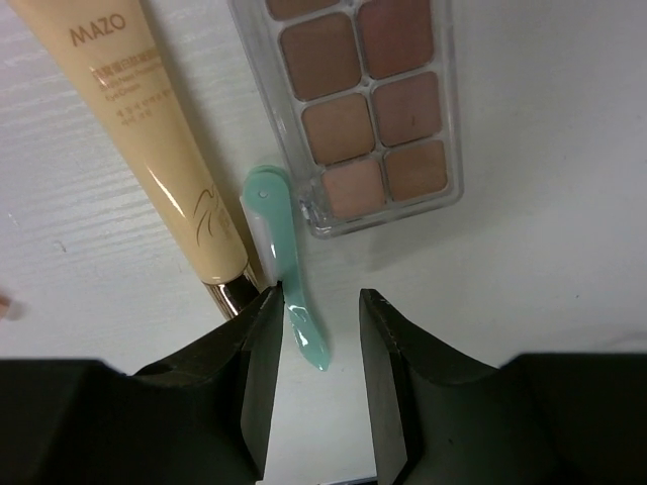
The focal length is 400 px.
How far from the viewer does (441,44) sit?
107 millimetres

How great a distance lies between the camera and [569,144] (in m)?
0.131

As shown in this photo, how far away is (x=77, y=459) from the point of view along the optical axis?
35mm

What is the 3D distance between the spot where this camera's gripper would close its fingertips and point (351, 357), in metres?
0.053

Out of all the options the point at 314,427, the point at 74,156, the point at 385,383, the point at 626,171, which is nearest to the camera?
the point at 385,383

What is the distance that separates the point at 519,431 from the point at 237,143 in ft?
0.350

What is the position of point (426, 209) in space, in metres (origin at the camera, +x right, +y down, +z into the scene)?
(0.036, -0.011, 0.137)

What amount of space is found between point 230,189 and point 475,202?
8.5cm

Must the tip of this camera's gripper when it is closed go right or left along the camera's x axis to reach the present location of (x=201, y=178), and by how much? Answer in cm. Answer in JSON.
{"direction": "left", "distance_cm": 3.5}

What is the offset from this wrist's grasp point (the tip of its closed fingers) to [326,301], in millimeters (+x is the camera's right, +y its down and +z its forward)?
(2, 4, 15)

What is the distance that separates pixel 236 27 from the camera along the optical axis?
0.334ft

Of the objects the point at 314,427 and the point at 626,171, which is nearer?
the point at 626,171

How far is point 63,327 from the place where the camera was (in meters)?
0.160

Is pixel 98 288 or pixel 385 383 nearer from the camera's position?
pixel 385 383

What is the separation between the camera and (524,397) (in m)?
0.033

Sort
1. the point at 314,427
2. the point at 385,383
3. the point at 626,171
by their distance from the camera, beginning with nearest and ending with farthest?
the point at 385,383
the point at 626,171
the point at 314,427

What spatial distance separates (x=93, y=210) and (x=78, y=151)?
21mm

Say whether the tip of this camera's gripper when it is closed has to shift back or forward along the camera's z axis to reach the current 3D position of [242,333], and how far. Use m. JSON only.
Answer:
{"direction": "back", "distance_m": 0.052}

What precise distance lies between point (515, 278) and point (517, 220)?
0.099ft

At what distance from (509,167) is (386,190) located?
0.043m

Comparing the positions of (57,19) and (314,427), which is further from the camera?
(314,427)

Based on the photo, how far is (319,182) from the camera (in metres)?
0.128

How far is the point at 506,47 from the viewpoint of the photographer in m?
0.111

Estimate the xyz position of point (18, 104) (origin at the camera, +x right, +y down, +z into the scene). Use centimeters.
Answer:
(-8.3, -3.8, 10.9)

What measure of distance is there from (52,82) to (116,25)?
31 mm

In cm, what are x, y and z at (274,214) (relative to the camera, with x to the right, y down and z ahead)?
(-1.5, -0.8, 12.9)

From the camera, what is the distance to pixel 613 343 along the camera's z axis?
200mm
